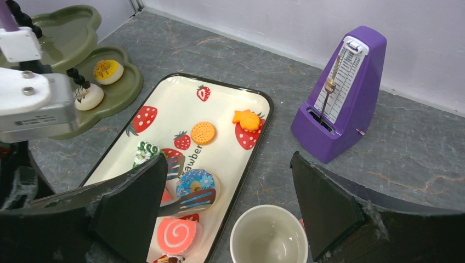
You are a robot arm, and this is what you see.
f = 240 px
> What is the Euclidean distance from the gripper fingertips to the round orange biscuit?
A) 30.1 cm B) 53.1 cm C) 9.7 cm D) 17.1 cm
A)
